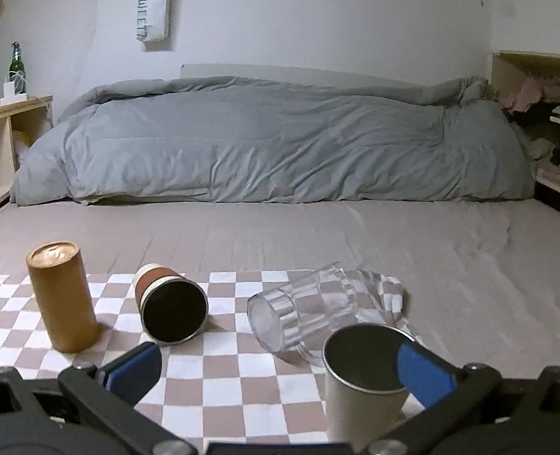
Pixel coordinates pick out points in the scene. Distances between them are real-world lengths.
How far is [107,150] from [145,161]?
0.424 feet

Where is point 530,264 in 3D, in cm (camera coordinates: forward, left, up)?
(77.8, -63.7, -8.3)

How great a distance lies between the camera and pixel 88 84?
1265mm

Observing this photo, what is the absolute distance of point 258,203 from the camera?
1.09 meters

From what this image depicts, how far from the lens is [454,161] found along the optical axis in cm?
119.8

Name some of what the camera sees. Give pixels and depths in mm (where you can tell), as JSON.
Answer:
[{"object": "clear glass mug", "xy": [300, 318]}, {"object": "red-and-cream cup", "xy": [169, 304], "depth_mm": 408}, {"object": "tall brown cylinder cup", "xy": [60, 296], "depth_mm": 352}]

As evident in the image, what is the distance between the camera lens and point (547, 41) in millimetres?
1060

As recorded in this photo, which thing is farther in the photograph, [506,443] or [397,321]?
[397,321]

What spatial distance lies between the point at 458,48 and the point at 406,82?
1.102ft

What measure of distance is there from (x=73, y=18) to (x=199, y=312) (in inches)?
55.36

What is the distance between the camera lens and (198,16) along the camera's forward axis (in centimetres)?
124.4

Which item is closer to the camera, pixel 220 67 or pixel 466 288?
pixel 466 288

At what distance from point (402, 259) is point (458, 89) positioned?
1062 millimetres

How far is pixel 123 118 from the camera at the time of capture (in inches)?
43.07

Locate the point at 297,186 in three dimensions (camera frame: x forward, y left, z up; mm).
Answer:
(1120, -53, 125)

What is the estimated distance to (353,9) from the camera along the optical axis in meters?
1.31

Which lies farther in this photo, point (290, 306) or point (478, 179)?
point (478, 179)

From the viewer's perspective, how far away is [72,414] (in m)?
0.07
